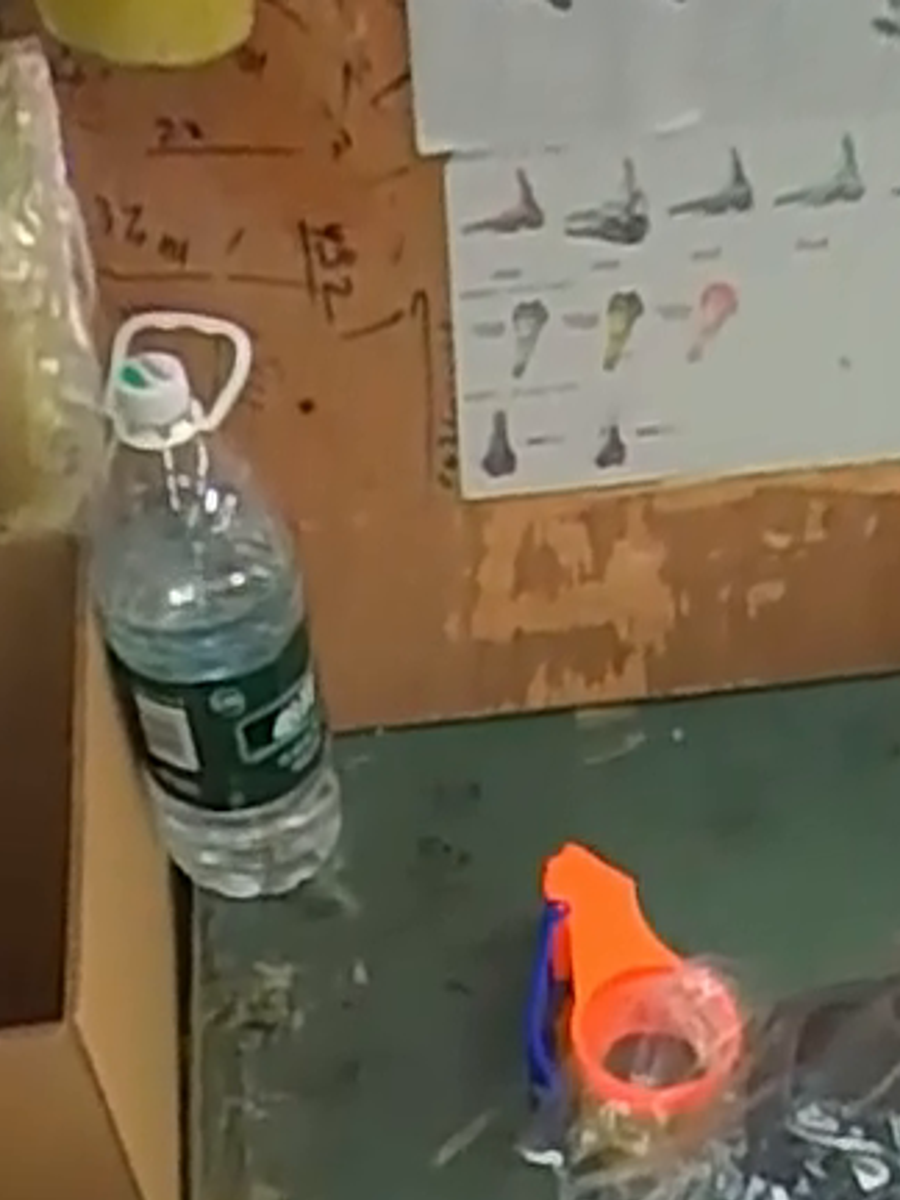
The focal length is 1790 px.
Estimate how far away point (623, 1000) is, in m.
0.840
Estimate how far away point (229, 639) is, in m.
0.859
